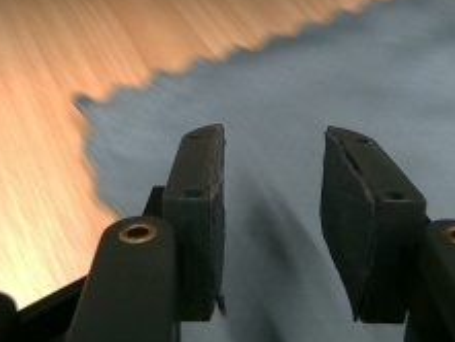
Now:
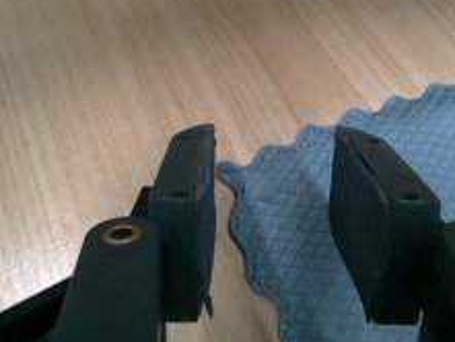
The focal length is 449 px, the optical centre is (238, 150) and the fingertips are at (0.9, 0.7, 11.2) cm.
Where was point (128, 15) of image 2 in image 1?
out of view
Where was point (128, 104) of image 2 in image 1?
[4, 67]
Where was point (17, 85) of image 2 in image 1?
out of view
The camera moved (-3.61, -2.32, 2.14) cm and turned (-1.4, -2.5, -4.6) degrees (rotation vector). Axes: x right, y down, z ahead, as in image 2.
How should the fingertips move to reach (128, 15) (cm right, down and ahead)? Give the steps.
Same point in image 1: out of view, so can't triangulate
Depth ≈ 14.1 cm
Right of the camera = (x - centre x) × depth / focal length = (128 - 238) × 14.1 / 449 = -3.5 cm
Down from the camera = (y - centre y) × depth / focal length = (15 - 150) × 14.1 / 449 = -4.2 cm
From the fingertips = (right, down, depth) - fingertips = (-3.5, -4.2, 14.1) - (0.9, 0.7, 11.2) = (-4.4, -4.9, 2.9) cm
Between the fingers? no
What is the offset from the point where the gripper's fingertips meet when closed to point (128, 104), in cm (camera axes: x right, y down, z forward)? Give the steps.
Same point in image 1: (4, 67)
Lens distortion: small
With the camera's turn undone = (4, 67) rotated by (1.4, 2.5, 4.6) degrees = (35, 40)
Disparity in x = 35 - 128 = -93 px
Pixels from centre = 35 - 238 = -203 px
Depth = (focal length × move right - pixels from centre × move ahead) / disparity = (449 × (-3.61) - (-203) × 2.14) / (-93) = (-1620.89 - (-434.42)) / (-93) = -1186.47 / (-93) = 12.8 cm
Right of the camera = (x - centre x) × depth / focal length = (128 - 238) × 12.8 / 449 = -3.1 cm
Down from the camera = (y - centre y) × depth / focal length = (104 - 150) × 12.8 / 449 = -1.3 cm
From the fingertips = (right, down, depth) - fingertips = (-3.1, -1.3, 12.8) - (0.9, 0.7, 11.2) = (-4.0, -2.0, 1.6) cm
Between the fingers? no
